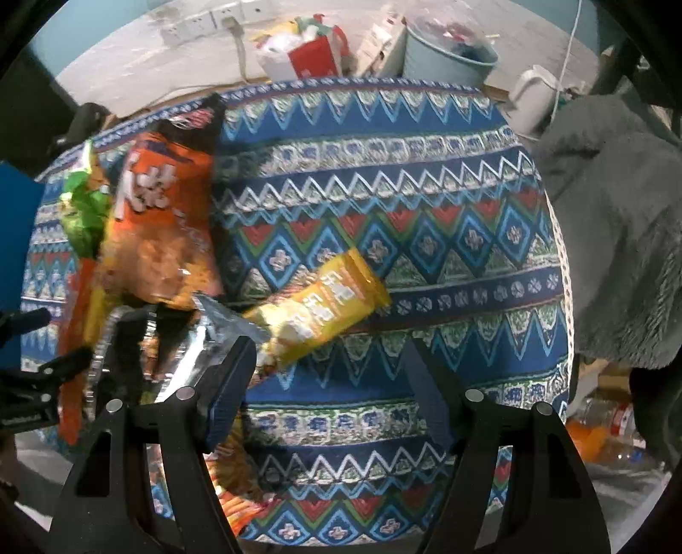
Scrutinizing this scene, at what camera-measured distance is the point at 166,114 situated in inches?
7.74

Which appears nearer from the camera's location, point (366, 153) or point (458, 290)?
point (458, 290)

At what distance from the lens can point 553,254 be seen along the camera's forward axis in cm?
14.5

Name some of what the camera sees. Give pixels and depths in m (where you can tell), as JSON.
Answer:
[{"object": "yellow snack pack", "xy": [323, 302], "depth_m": 0.150}, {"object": "patterned blue cloth", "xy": [405, 204], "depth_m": 0.188}, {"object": "red bag", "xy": [315, 59], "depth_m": 0.439}, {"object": "orange chip bag", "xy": [162, 212], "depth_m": 0.134}, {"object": "light blue bucket", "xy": [443, 56]}, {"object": "grey fleece", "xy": [617, 222]}]

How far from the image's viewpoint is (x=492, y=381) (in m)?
0.150

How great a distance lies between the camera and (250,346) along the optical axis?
103 millimetres

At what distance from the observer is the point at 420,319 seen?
0.170 m

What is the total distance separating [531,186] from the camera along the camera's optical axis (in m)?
0.152

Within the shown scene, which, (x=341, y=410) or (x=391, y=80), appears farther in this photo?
(x=391, y=80)

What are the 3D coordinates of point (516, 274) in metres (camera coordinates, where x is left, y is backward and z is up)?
(-0.134, -0.155, 0.001)

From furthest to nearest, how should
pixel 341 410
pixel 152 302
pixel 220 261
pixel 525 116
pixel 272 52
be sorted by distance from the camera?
pixel 525 116 > pixel 272 52 > pixel 220 261 > pixel 341 410 > pixel 152 302

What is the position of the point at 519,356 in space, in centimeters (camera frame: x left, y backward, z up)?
(-13.5, -14.5, -5.7)

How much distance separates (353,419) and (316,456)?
0.038 metres

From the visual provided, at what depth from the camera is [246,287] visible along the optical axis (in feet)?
0.611

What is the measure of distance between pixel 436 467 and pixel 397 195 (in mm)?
205

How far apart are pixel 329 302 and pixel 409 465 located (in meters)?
0.129

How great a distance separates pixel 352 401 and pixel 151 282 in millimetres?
149

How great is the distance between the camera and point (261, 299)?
18.4 centimetres
